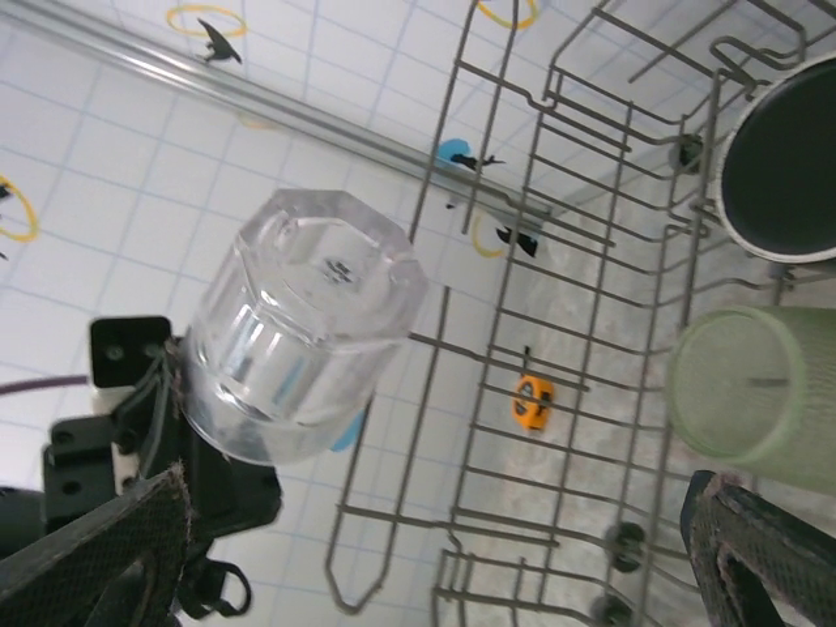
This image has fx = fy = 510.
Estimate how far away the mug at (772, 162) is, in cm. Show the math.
Physical size ≈ 7.4 cm
Edge pixels: (772, 84), (772, 260)
Size in the image = 260 − 84 = 176 px
Depth = focal length × physical size ÷ size in the image = 510 × 7.4 ÷ 176 = 21.4 cm
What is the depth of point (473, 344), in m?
0.758
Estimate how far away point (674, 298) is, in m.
0.438
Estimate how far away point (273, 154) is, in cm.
69.1
